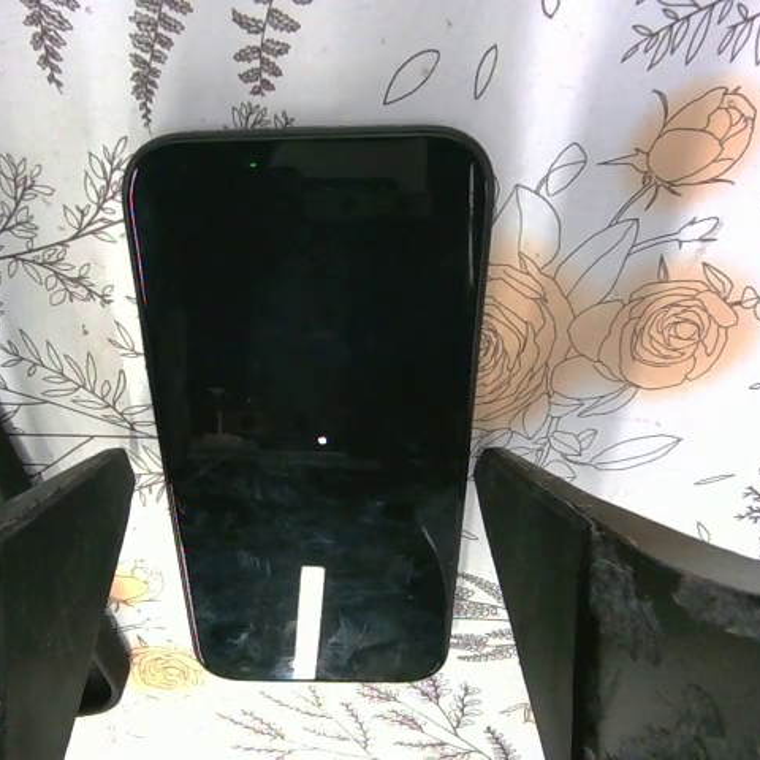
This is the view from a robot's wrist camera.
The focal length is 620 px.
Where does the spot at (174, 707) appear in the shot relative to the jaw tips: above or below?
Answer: below
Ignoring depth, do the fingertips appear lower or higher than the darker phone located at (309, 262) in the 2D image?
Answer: lower
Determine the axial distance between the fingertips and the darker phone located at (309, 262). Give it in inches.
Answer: 0.7
